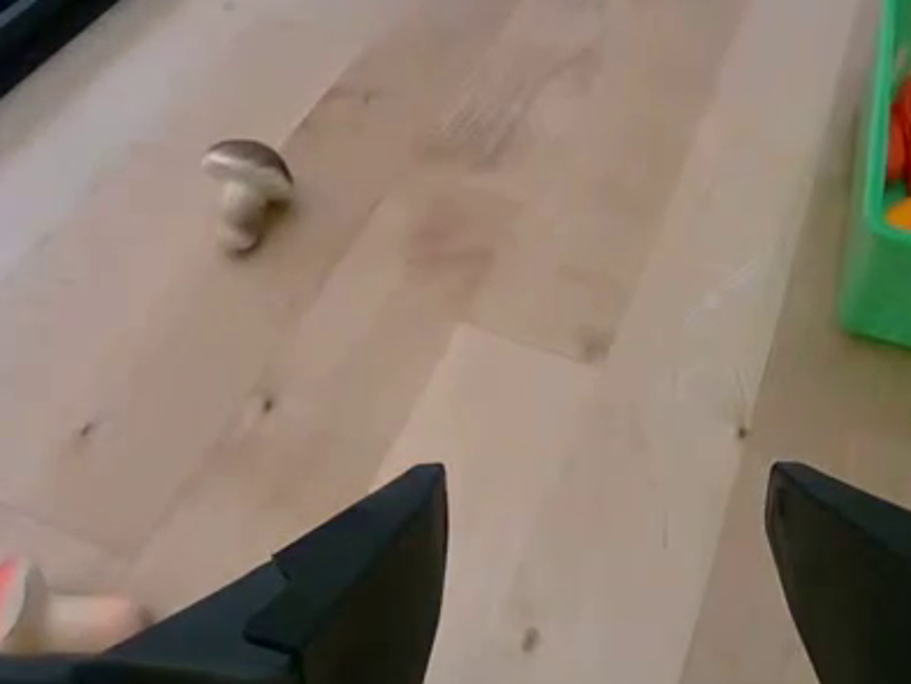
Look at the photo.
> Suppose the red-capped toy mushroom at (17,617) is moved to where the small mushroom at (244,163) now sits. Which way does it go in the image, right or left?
Right.
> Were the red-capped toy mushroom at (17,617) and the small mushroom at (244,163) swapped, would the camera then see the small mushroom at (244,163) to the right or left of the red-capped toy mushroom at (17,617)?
Left.
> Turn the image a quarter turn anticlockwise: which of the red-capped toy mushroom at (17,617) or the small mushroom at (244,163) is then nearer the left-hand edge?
The small mushroom.
